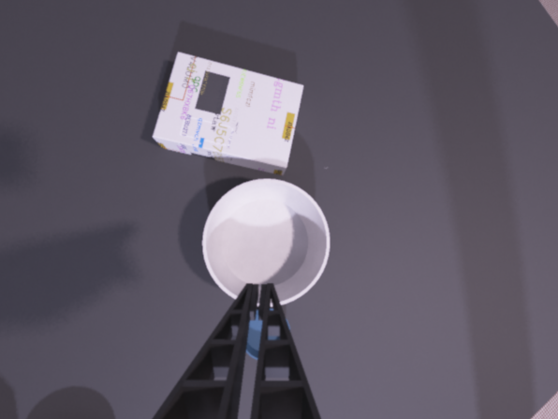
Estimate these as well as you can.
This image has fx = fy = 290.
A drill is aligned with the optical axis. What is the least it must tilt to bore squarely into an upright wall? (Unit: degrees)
Roughly 80°.
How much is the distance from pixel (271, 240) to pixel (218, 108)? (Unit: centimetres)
Roughly 12.9 centimetres.
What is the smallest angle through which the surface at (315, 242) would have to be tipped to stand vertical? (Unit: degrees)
Roughly 17°.
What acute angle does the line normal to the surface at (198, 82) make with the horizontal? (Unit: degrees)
Roughly 90°.
